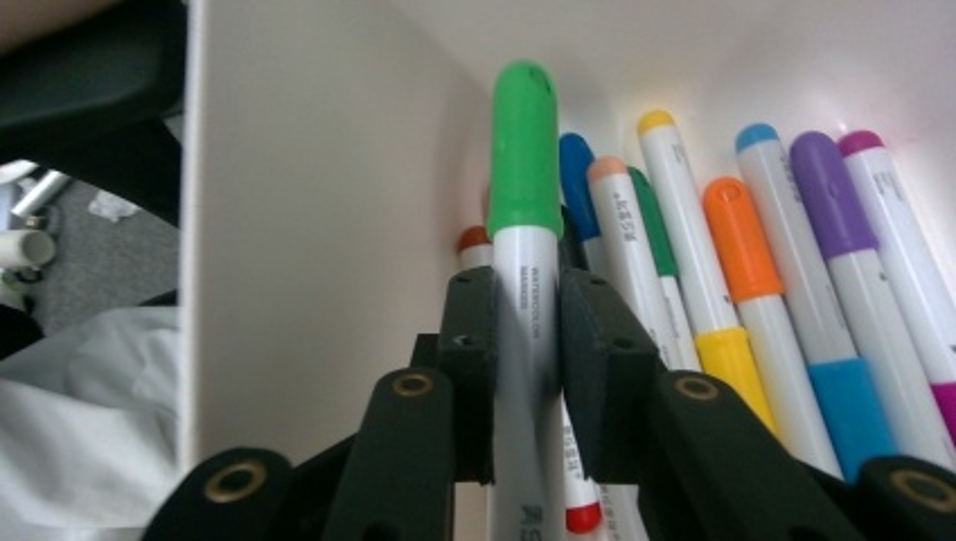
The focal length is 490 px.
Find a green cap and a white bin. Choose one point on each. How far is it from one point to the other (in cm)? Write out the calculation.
Green cap: pixel (526, 199), depth ≈ 10.4 cm
White bin: pixel (339, 107), depth ≈ 11.0 cm
Difference in the image plane ≈ 4.7 cm
Depth difference = 11.0 - 10.4 = 0.6 cm
Distance = sqrt(difference in the image plane^2 + depth difference^2) = sqrt(4.7^2 + 0.6^2) = 4.7 cm
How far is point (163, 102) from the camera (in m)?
0.256
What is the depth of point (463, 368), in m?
0.073
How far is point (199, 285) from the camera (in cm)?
6.6
